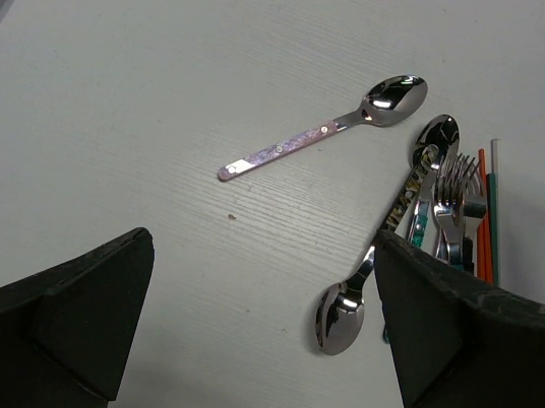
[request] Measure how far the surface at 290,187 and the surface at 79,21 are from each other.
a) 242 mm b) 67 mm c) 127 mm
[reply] a
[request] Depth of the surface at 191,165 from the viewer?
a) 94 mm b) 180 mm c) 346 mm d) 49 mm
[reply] c
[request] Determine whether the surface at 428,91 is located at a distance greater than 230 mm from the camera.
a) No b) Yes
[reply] b
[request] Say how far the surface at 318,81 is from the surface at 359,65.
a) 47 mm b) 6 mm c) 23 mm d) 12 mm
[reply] a
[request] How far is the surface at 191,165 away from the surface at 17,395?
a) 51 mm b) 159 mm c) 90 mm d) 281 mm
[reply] d
